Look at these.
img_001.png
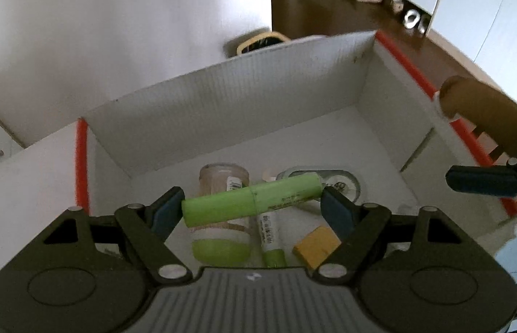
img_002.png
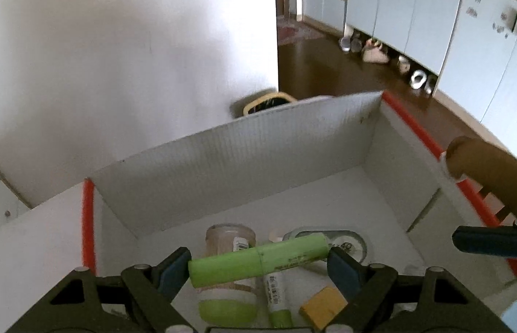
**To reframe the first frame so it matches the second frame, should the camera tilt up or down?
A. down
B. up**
B.

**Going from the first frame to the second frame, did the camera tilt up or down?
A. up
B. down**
A.

